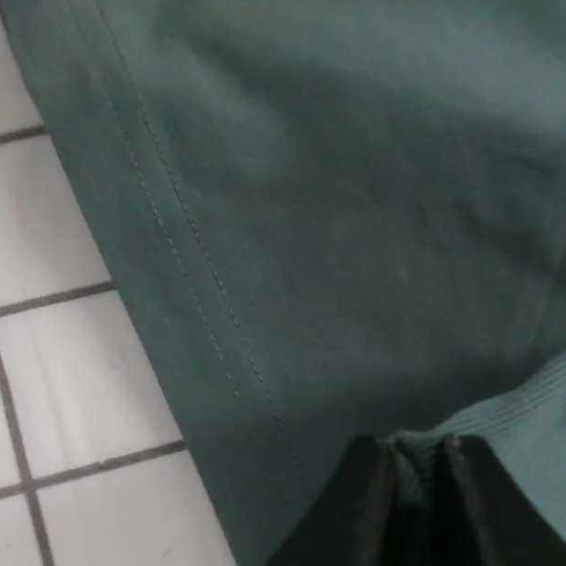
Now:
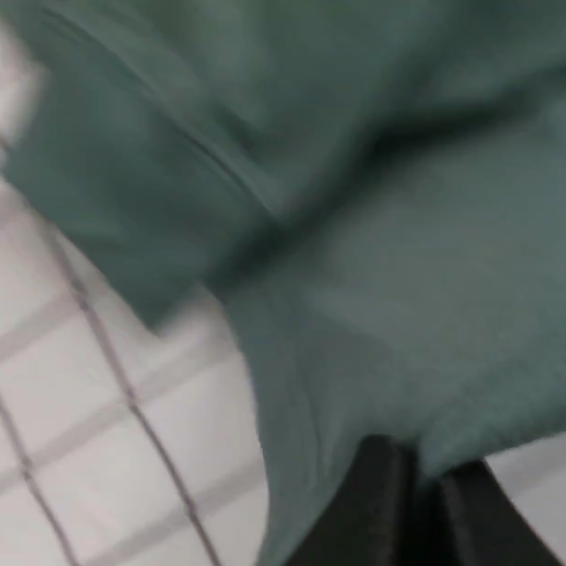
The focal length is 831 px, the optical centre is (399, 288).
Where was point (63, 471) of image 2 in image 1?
out of view
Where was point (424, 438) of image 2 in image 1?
on the gripper
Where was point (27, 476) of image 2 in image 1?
out of view
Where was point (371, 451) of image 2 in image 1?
on the gripper
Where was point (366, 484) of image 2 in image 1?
on the gripper
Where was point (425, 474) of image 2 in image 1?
on the gripper
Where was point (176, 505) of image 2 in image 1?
out of view
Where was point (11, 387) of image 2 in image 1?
out of view
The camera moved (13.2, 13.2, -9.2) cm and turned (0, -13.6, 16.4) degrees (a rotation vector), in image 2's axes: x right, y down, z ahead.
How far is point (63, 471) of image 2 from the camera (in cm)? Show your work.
In image 1: out of view, so can't triangulate
Estimated depth ≈ 28.6 cm
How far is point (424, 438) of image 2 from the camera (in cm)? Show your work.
In image 1: it moves with the camera, so can't triangulate
Estimated depth ≈ 11.4 cm
